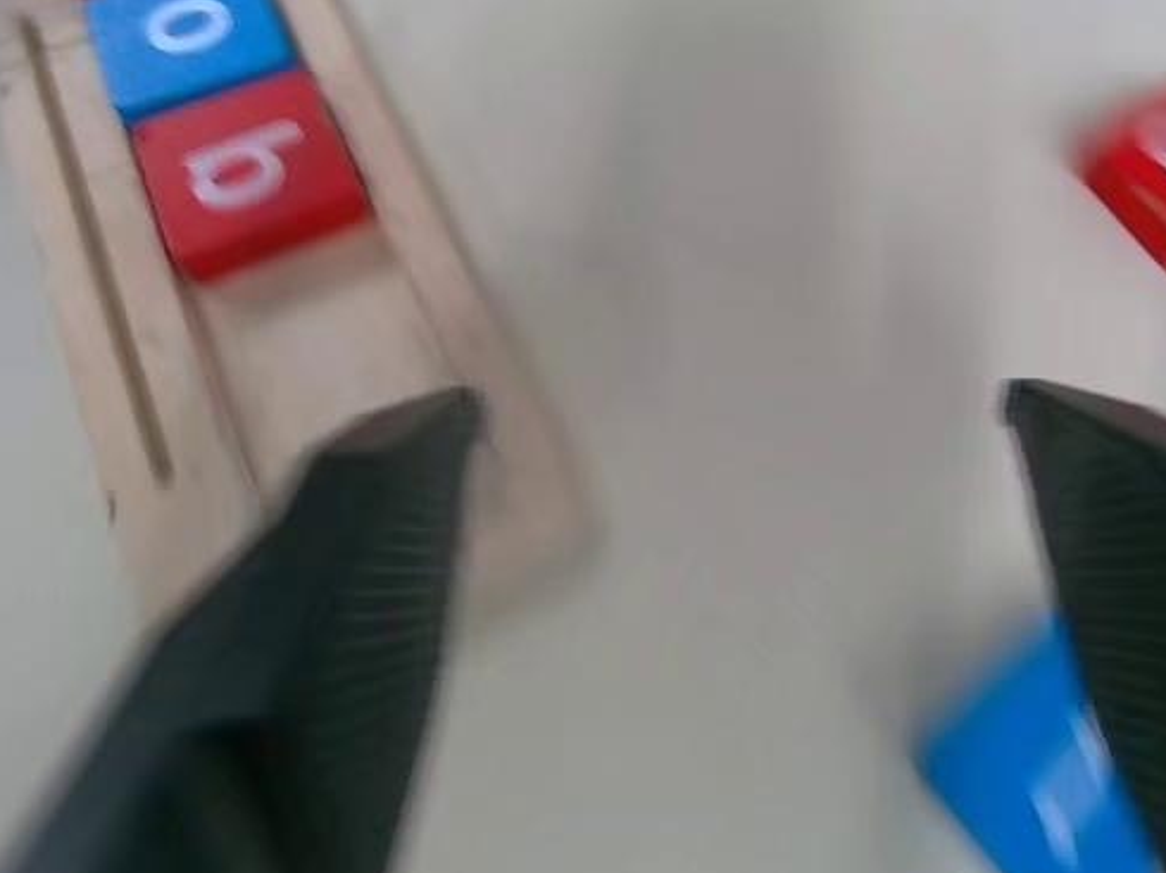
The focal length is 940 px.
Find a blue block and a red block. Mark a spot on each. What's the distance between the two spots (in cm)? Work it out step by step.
Blue block: pixel (184, 34), depth ≈ 18.8 cm
Red block: pixel (248, 172), depth ≈ 17.2 cm
Difference across the image ≈ 3.7 cm
Depth difference = 18.8 − 17.2 = 1.6 cm
Distance = √(difference across the image² + depth difference²) = √(3.7² + 1.6²) = 4.0 cm
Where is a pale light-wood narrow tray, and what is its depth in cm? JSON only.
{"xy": [210, 384], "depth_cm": 15.7}
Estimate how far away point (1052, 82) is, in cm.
19.7
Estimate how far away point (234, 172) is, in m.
0.171
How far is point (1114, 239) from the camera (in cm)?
18.0
